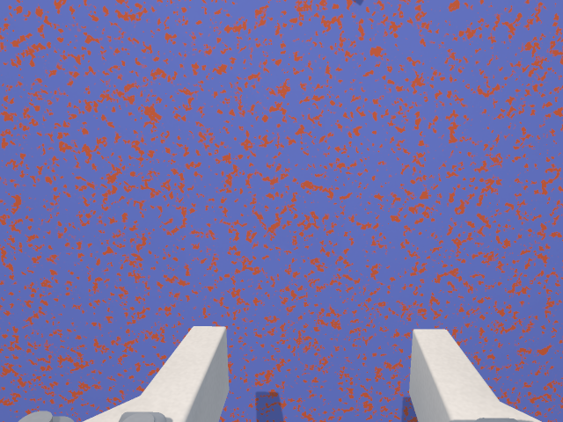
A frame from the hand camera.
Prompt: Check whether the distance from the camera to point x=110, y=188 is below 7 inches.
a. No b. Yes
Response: b

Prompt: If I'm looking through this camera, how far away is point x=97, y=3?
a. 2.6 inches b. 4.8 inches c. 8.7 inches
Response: b

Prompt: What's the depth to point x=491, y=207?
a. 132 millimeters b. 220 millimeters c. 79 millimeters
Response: a

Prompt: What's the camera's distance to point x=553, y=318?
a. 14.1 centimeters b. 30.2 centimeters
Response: a

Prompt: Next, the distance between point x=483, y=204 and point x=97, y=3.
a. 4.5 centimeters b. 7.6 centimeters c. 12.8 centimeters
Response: c

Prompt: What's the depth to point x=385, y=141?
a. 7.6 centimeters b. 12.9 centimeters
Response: b

